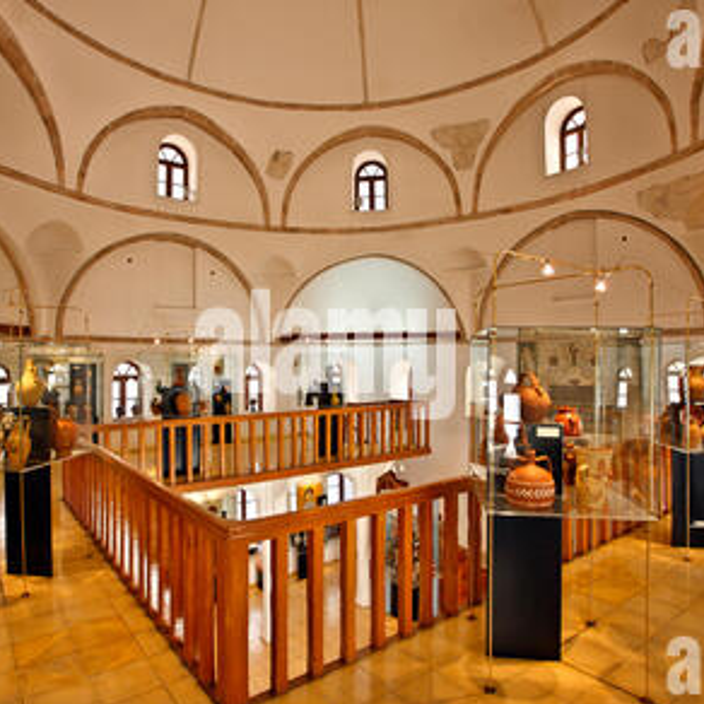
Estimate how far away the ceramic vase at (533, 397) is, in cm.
309.4
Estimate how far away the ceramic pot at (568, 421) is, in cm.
320.0
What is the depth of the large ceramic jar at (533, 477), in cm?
273.4
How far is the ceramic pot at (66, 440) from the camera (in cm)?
435.2
